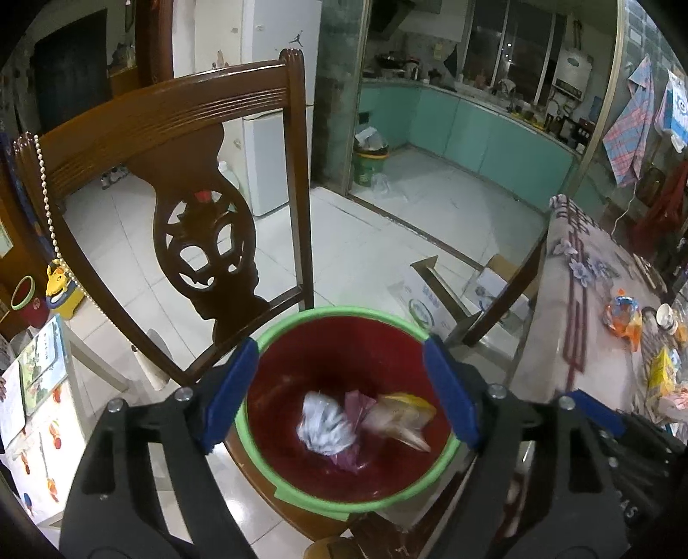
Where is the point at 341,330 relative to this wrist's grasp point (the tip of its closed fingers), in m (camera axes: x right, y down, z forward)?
(-0.002, 0.044, 0.212)

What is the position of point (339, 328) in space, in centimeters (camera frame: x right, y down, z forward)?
(-0.4, 7.6, 34.1)

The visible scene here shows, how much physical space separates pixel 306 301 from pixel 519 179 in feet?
8.157

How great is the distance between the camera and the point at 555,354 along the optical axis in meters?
0.212

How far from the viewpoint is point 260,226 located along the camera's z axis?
4.850 feet

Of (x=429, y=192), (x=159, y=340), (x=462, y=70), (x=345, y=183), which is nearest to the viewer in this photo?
(x=159, y=340)

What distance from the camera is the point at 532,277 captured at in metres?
0.701

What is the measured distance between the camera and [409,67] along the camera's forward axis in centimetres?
205.4

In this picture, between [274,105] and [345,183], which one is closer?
[274,105]

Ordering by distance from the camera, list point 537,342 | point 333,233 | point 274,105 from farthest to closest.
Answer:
point 333,233 > point 274,105 > point 537,342

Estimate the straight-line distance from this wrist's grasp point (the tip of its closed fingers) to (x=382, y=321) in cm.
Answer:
20.7

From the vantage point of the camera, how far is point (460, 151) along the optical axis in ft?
7.559

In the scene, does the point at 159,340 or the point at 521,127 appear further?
the point at 521,127

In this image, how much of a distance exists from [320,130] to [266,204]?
2.040 ft

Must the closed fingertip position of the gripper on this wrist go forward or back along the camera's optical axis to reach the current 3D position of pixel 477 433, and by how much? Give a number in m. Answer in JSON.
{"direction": "back", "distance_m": 0.072}

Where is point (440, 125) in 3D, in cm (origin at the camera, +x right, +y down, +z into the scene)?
(99.1, -145.8, 225.8)

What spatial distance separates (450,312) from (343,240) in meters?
0.727

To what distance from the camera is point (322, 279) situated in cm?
124.5

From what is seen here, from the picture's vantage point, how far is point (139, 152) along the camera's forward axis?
0.220 metres

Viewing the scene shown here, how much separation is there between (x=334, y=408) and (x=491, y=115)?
8.641ft

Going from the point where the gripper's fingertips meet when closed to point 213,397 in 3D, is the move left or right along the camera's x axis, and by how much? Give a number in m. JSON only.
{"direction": "left", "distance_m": 0.042}

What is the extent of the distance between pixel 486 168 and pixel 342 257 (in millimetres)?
1922

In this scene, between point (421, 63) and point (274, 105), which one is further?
point (421, 63)

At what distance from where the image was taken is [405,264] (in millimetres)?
1360

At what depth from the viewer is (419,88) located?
210.7 centimetres

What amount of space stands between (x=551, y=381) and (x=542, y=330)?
0.080m

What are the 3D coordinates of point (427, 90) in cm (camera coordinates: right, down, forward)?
(83.9, -178.8, 209.0)
